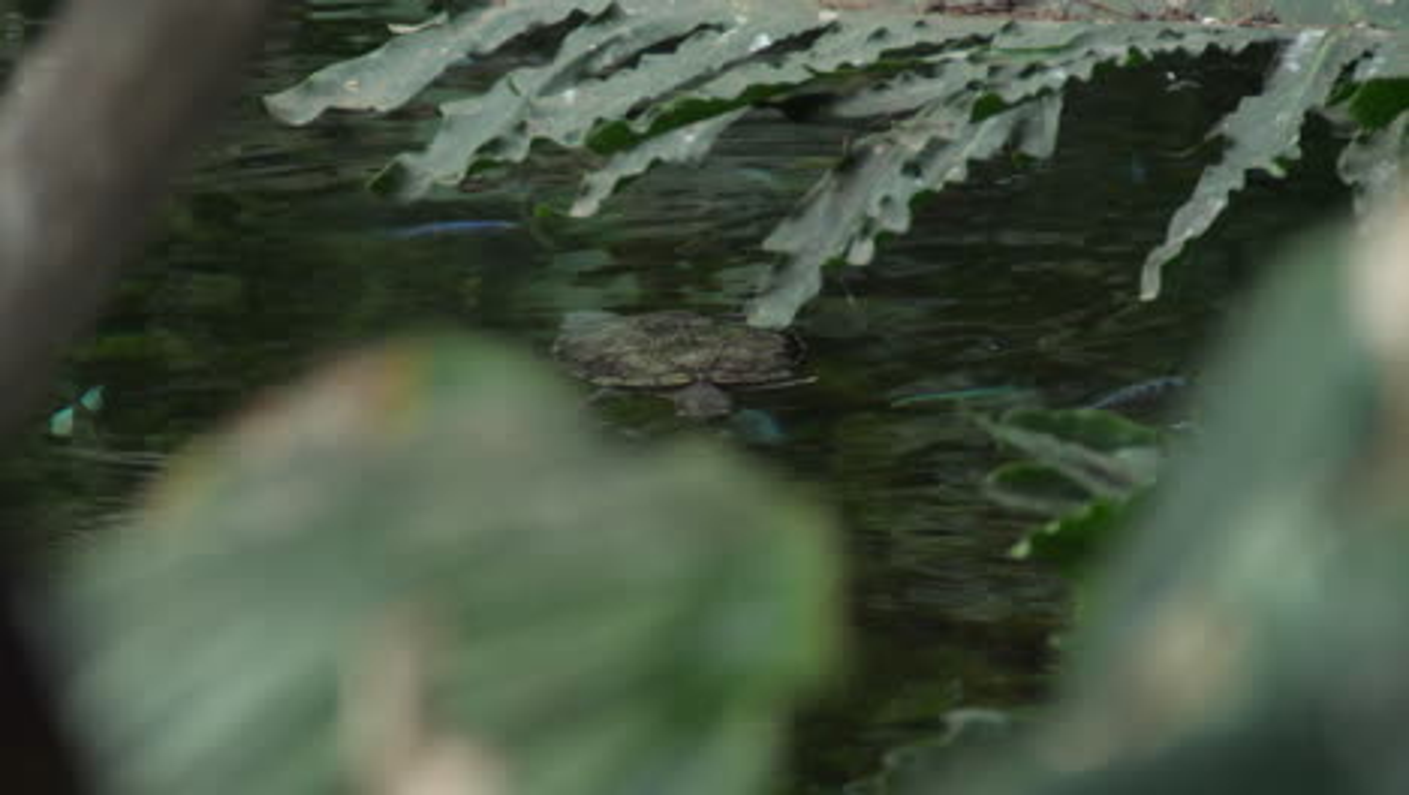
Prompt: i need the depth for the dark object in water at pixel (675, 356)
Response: 3.24 m

